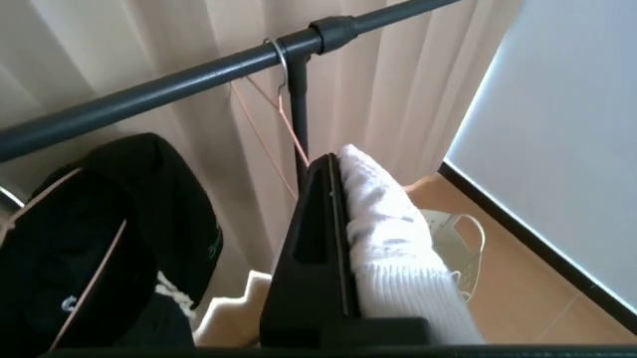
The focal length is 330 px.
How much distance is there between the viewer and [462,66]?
112.5 centimetres

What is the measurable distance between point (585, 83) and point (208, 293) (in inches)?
58.01

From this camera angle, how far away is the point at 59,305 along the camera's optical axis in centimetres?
36.6

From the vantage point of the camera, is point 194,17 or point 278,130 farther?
point 278,130

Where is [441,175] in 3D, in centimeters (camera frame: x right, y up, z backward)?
(69.9, 2.0, -178.6)

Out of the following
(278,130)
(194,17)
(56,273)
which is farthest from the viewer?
(278,130)

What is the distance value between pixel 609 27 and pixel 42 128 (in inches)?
51.64

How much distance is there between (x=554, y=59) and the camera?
1.072 m

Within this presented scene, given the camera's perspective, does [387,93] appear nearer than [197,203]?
No

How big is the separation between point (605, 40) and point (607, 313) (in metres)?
1.079

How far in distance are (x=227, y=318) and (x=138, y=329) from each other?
92.0 cm

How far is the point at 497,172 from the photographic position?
1480mm

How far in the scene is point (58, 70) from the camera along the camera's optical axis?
43.7cm

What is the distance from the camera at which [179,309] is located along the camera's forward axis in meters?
0.565

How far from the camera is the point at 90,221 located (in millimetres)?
400

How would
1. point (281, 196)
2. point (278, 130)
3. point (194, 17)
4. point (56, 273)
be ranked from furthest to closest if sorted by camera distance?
1. point (281, 196)
2. point (278, 130)
3. point (194, 17)
4. point (56, 273)

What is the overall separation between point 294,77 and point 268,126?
424mm

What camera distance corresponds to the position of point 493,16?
1.018m

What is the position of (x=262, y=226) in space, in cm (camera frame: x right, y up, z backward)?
(-17.1, -15.7, -108.9)

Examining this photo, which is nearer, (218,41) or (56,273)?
(56,273)

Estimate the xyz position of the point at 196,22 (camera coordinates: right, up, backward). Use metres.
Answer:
(-0.185, 0.248, -0.515)

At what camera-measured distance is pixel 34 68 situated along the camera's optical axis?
424 millimetres

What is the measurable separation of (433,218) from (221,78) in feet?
3.723
